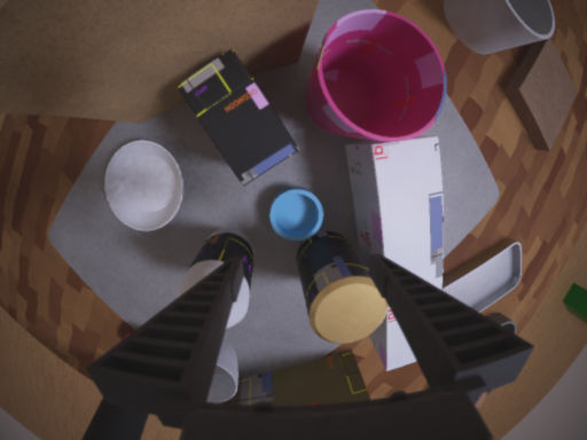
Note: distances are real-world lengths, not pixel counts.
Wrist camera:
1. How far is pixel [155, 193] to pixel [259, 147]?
~7 inches
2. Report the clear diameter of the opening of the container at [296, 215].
~2 inches
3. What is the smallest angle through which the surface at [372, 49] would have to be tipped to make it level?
~86 deg
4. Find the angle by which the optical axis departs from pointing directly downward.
~16 deg
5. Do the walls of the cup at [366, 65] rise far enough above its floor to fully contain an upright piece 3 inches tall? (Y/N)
Y
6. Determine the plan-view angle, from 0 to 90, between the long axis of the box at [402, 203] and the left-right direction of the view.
~79 deg
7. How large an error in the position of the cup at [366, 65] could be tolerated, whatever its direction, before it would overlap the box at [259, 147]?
~1 inch
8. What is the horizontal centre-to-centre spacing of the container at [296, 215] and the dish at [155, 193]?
~7 inches
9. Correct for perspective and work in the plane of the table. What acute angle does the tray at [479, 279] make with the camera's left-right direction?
~24 deg
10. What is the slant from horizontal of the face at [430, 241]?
~0 deg
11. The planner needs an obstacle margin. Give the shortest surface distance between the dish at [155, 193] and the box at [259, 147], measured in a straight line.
~2 inches
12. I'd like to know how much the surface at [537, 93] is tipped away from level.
~0 deg
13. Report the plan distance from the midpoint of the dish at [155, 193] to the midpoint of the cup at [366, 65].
~9 inches
